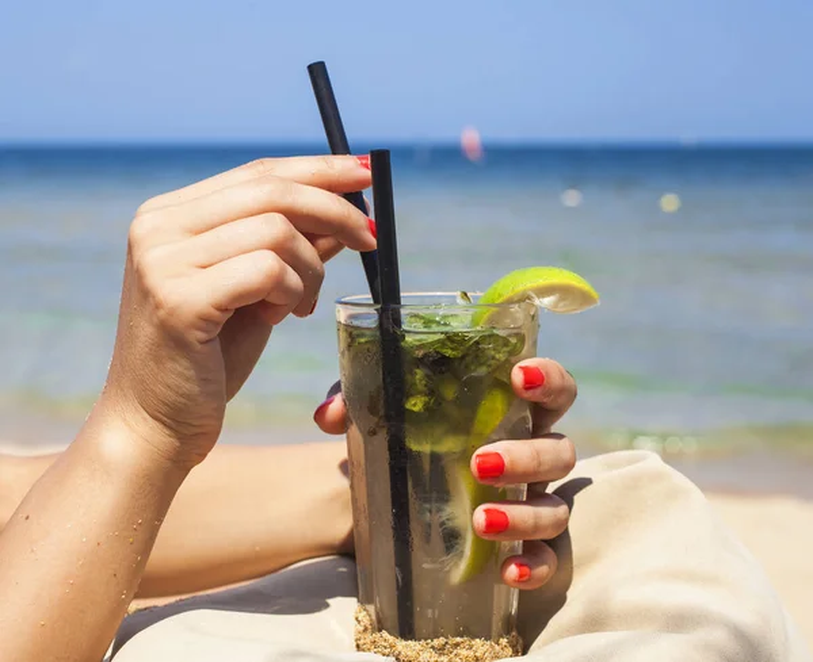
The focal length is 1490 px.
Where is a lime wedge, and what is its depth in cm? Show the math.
Position in the image: (464, 525)
Edge pixels: (465, 465), (468, 580)
Apparent size = sqrt((468 - 465)**2 + (580 - 465)**2) = 115 px
True size ~ 4.6 cm
Depth = focal length * true size / apparent size = 1490 * 4.6 / 115 = 59.6 cm
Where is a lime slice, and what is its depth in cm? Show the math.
Position in the image: (541, 290)
Edge pixels: (483, 294), (594, 290)
Apparent size = sqrt((594 - 483)**2 + (294 - 290)**2) = 111 px
True size ~ 4.5 cm
Depth = focal length * true size / apparent size = 1490 * 4.5 / 111 = 60.4 cm
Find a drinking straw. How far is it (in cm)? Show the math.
Position in the image: (394, 385)
Edge pixels: (382, 149), (407, 636)
Apparent size = sqrt((407 - 382)**2 + (636 - 149)**2) = 488 px
True size ~ 19.3 cm
Depth = focal length * true size / apparent size = 1490 * 19.3 / 488 = 58.9 cm
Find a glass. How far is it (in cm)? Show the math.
Position in the image: (434, 456)
Edge pixels: (431, 638), (434, 294)
Apparent size = sqrt((434 - 431)**2 + (638 - 294)**2) = 344 px
True size ~ 13.8 cm
Depth = focal length * true size / apparent size = 1490 * 13.8 / 344 = 59.8 cm
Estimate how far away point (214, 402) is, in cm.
59.6
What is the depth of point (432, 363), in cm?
58.6
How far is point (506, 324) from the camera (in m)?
0.60
